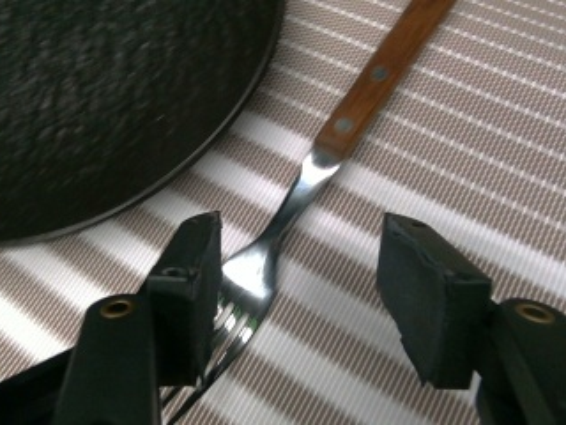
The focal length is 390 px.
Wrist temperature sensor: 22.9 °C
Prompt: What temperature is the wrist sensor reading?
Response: 22.9 °C

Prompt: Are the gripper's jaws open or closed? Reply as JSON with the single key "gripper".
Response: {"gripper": "open"}

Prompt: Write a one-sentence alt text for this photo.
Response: A robot gripper reaches over a fork with a wooden handle lying on striped fabric beside a dark, textured round object.

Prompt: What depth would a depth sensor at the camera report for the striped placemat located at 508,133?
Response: ~152 millimetres

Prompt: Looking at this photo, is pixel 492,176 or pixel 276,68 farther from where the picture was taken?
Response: pixel 276,68

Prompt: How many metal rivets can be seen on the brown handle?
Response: Two rivets

